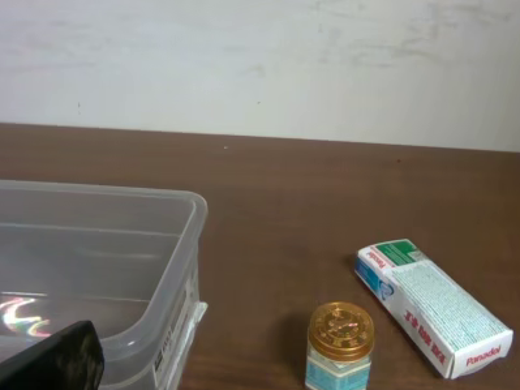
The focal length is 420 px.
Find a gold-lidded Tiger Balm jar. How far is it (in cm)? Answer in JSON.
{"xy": [340, 329], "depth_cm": 25.0}
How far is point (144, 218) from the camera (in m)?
0.287
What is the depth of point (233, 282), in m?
0.357
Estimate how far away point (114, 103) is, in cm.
61.2
